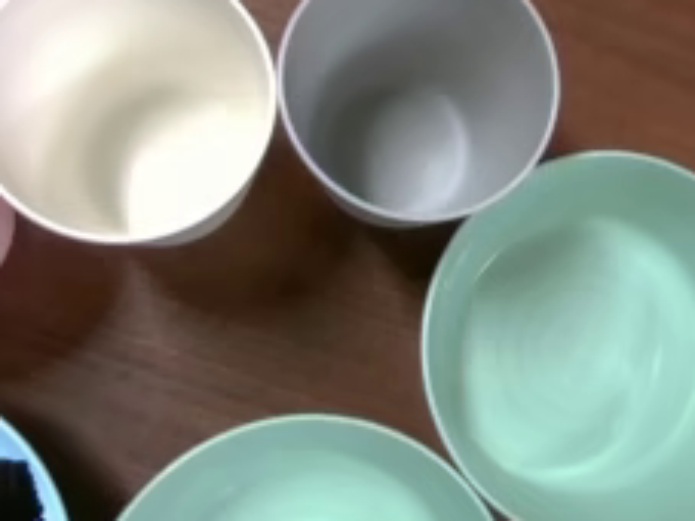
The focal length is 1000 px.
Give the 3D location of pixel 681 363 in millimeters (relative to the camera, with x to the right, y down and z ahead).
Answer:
(117, 36, 339)

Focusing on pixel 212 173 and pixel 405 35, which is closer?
pixel 405 35

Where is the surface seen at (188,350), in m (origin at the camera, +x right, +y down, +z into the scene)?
(-0.049, 0.028, 0.339)

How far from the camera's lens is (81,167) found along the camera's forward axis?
0.333 metres

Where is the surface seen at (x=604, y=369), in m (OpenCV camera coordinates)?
(0.089, 0.038, 0.339)

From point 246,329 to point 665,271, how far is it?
14.5 cm

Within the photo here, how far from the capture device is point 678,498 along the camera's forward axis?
0.305m

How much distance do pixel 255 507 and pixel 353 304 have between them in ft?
0.230

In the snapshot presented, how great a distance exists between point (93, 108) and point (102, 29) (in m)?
0.039

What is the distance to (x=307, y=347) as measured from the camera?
0.340 m

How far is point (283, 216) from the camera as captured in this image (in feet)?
1.132

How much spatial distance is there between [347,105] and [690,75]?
0.129m

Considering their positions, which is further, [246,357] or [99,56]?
[246,357]

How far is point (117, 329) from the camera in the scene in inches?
13.37

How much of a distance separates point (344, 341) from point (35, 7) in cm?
14.1

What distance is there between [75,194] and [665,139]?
20.2cm

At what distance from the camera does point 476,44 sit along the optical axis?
12.12 inches

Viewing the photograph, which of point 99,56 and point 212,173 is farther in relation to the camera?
point 212,173

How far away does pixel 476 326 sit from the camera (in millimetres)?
340

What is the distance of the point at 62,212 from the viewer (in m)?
0.302

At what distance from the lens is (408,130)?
1.141 ft
